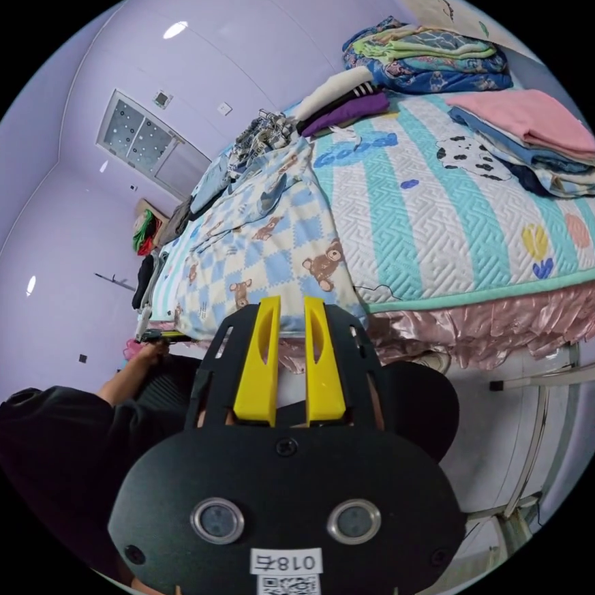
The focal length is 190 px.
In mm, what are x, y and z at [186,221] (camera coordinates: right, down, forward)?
(-647, -445, 965)

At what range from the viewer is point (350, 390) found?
0.216ft

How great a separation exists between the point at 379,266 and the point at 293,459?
10.78 inches

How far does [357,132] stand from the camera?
448 millimetres

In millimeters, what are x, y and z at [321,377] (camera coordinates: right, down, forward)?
(9, 31, 71)

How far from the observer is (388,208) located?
285 mm

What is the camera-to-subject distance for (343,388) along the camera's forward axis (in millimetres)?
67

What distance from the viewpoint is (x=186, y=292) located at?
57.9 centimetres

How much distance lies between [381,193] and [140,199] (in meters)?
2.900

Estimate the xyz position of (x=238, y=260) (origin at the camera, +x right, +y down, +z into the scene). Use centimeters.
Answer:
(-14.8, -9.2, 46.2)

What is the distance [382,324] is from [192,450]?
341 mm

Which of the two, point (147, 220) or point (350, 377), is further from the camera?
point (147, 220)

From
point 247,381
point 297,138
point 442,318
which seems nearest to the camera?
point 247,381

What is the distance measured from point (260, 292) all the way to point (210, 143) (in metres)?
1.812

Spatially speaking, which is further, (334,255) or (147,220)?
(147,220)

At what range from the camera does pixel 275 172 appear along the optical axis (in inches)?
22.28

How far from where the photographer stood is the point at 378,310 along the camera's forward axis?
0.947 feet

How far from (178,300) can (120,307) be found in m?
2.284

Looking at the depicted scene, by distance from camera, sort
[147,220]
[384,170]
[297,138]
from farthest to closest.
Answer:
[147,220]
[297,138]
[384,170]

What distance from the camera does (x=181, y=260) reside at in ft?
2.459

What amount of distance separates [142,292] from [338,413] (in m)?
1.156

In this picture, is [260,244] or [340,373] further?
[260,244]

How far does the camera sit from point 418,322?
0.276 m
